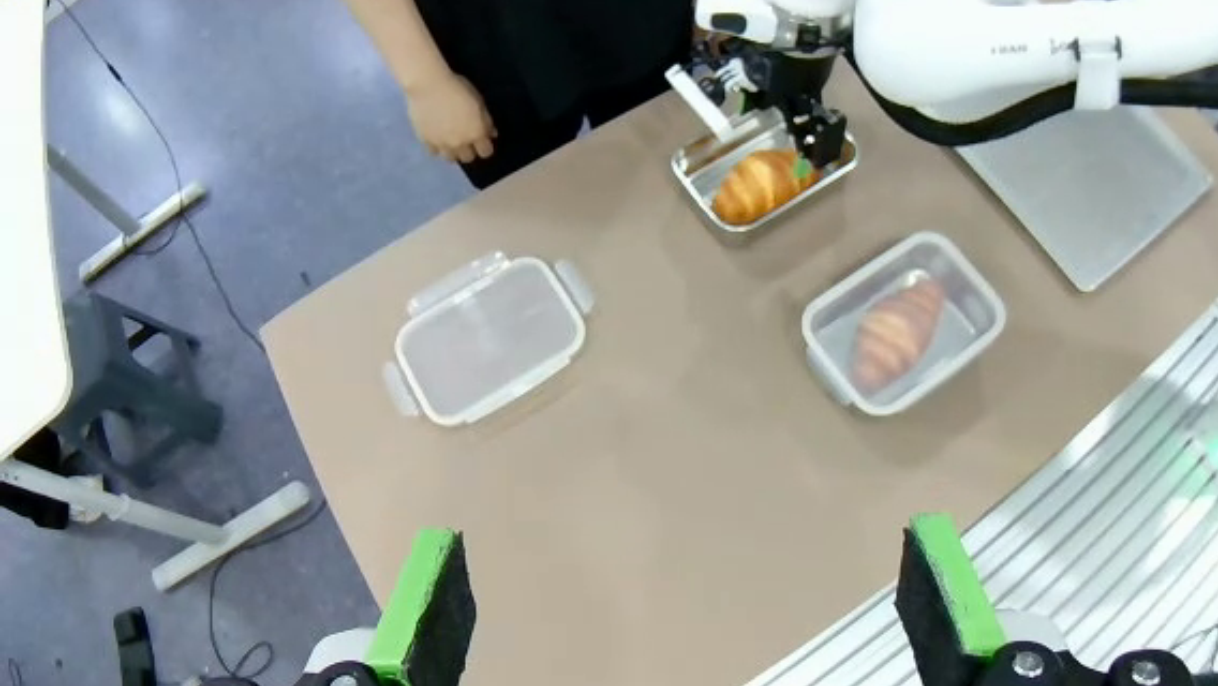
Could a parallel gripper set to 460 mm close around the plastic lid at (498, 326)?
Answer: yes
